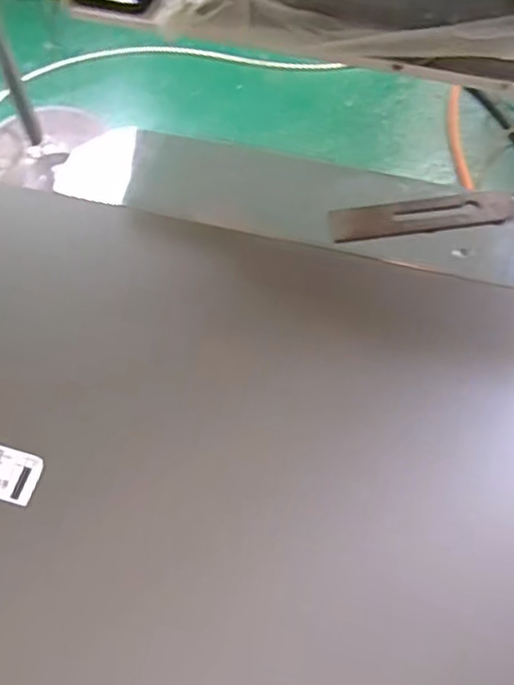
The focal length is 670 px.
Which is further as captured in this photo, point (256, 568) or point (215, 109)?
point (215, 109)

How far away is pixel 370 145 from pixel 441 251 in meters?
1.433

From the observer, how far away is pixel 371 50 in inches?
22.29

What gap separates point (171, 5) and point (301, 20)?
120 mm

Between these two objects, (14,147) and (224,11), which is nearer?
(224,11)

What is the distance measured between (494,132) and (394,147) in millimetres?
296

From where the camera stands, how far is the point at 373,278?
74.4 centimetres

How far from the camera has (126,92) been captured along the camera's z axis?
2.095 metres

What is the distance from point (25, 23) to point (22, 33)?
0.033m

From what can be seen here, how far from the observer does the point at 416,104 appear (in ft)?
6.665

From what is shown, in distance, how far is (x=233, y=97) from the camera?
2.027m

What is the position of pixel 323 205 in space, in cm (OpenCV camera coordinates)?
(6.7, -13.9, 68.4)

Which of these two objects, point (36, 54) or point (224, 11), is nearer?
point (224, 11)

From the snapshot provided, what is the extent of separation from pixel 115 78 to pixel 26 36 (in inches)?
13.90

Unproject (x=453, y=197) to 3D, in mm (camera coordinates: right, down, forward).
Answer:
(195, -144, 676)

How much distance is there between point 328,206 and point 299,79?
5.015 feet

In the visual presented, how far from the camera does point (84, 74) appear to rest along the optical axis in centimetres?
215.2

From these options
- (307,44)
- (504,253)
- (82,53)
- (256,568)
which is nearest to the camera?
(307,44)

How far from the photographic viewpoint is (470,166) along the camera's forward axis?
1987mm

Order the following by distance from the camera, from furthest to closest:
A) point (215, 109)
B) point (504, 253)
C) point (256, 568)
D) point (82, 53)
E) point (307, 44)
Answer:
point (82, 53), point (215, 109), point (256, 568), point (504, 253), point (307, 44)

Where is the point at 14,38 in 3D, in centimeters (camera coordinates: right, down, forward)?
(-79.2, -99.0, 217.2)

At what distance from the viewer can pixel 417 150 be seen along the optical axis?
2.003m

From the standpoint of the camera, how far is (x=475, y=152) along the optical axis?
199.4cm
